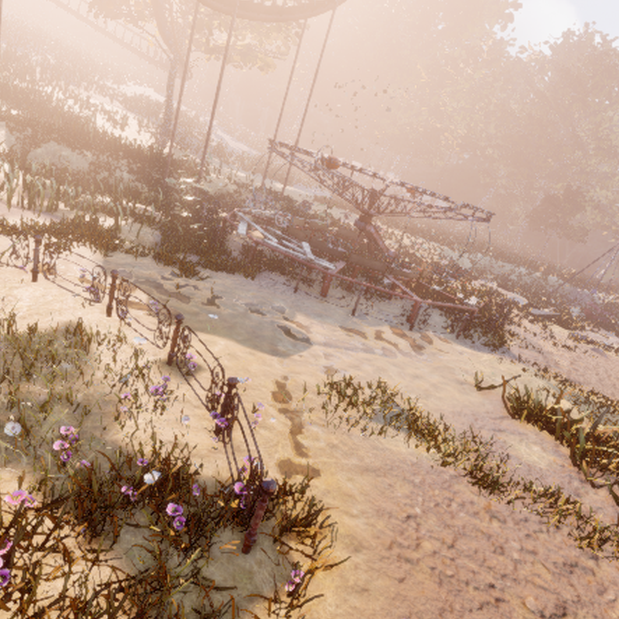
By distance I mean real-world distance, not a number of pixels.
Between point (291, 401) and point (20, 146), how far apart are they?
21.4m

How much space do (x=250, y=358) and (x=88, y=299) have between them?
3.44 m

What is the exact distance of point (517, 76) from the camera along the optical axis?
82554 mm

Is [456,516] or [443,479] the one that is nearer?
[456,516]

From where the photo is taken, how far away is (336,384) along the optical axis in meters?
8.46

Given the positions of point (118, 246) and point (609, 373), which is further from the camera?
point (609, 373)

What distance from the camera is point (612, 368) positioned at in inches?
758

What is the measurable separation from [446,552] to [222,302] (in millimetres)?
7960

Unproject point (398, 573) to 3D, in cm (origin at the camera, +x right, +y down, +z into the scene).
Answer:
(103, 307, 504)

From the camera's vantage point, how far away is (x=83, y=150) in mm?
22339

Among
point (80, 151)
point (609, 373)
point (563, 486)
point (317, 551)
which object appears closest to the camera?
point (317, 551)

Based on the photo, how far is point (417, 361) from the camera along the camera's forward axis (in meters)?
12.3

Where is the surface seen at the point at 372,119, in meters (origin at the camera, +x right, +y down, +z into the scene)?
(10.04, -30.45, 74.61)

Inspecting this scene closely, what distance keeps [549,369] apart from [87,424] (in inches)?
558

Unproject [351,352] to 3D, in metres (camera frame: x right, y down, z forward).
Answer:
(1.03, 1.12, 11.17)

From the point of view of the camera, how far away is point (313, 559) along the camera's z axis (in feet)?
15.6

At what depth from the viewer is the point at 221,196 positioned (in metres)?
28.2

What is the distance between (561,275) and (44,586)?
44.8 meters

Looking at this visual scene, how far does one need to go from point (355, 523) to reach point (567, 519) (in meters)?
3.48

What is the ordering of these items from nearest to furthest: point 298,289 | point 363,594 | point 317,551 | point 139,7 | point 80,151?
point 363,594 < point 317,551 < point 298,289 < point 80,151 < point 139,7

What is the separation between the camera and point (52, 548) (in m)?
3.98

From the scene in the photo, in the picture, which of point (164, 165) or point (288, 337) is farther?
point (164, 165)

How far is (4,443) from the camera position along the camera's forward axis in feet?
16.5
